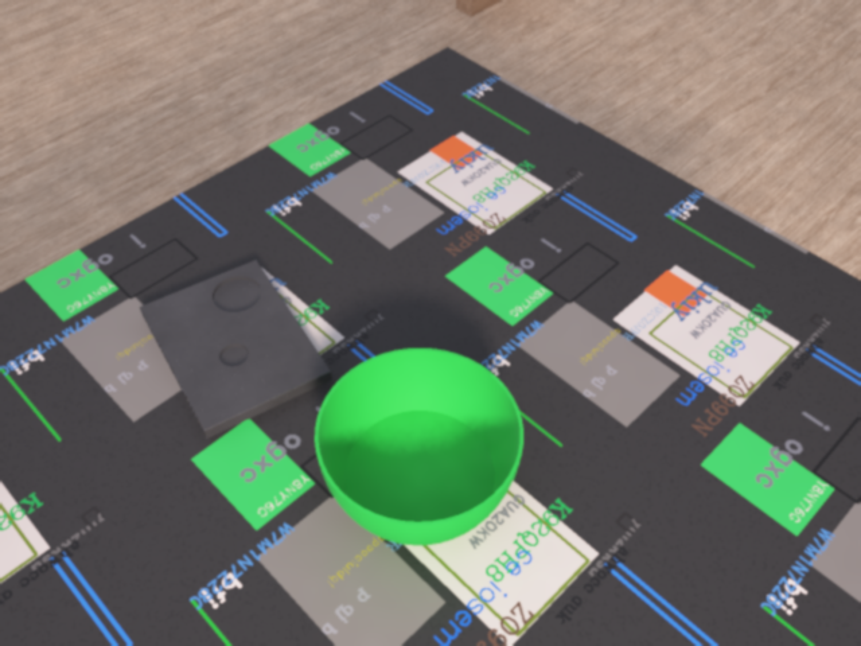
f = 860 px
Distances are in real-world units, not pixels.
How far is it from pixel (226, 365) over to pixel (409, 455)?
Around 17.4 cm.

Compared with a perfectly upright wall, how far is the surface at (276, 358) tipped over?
Around 90°.

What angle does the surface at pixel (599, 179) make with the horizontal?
Around 0°.

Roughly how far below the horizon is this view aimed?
Around 50°.

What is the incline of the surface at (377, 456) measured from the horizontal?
Around 0°.

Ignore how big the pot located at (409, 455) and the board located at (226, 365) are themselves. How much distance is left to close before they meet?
Around 5.0 cm.

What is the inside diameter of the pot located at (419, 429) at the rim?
Around 14.2 cm.

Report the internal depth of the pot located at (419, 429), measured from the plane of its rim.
Around 5.9 cm.

